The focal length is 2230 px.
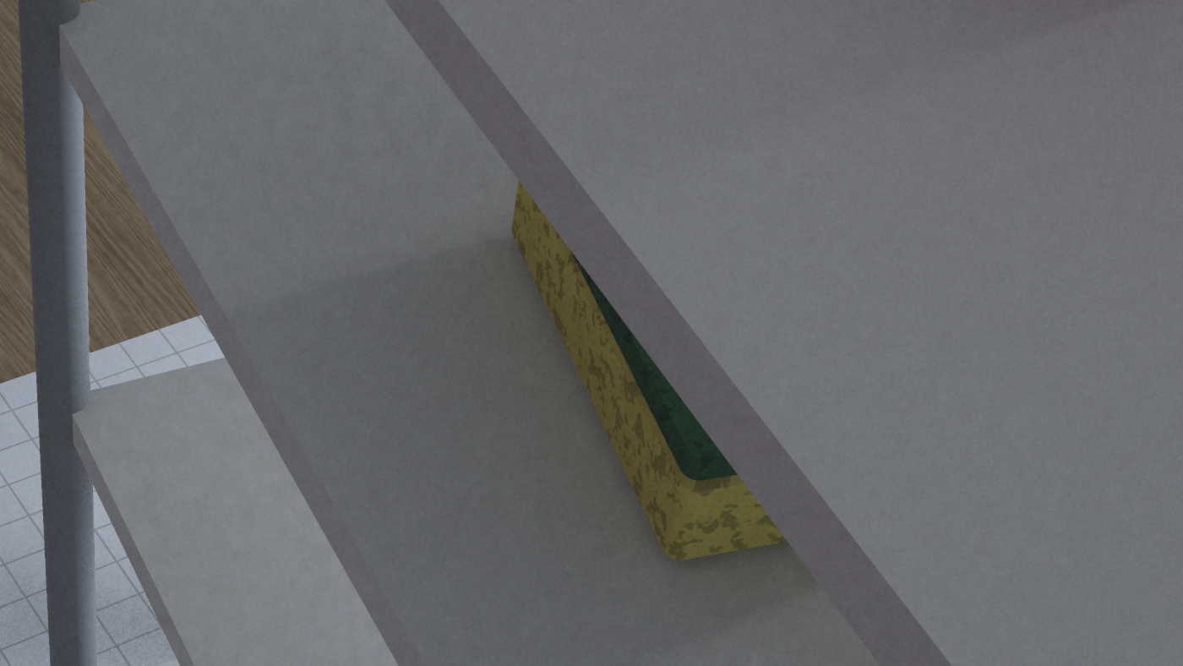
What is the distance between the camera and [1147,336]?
0.304m

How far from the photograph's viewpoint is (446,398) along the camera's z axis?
472 mm

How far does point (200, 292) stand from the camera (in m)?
0.495

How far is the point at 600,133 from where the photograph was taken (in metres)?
0.322

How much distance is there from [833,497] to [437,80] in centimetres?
30.2

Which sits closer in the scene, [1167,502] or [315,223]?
[1167,502]

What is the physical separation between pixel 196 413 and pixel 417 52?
145mm

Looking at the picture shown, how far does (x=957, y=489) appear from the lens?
0.277 metres

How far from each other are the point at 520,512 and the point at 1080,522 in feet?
0.624

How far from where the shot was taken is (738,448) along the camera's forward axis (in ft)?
0.948

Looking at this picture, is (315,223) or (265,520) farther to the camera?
(265,520)

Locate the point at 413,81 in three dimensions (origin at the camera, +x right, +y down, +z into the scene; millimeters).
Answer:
(-44, -62, 553)

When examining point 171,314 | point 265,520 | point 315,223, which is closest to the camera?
point 315,223

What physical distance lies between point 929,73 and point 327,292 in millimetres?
187

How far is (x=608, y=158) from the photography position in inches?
12.51

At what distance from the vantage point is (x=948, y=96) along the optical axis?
0.340 metres

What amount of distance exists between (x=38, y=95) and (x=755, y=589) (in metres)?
0.239

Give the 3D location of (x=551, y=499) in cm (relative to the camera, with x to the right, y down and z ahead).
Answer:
(-0.8, 3.4, 45.4)

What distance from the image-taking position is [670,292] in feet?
0.977

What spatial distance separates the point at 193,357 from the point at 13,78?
4.011ft

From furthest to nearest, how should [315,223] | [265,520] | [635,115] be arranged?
[265,520]
[315,223]
[635,115]

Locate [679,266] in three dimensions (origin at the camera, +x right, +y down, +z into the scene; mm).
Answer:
(12, -9, 302)
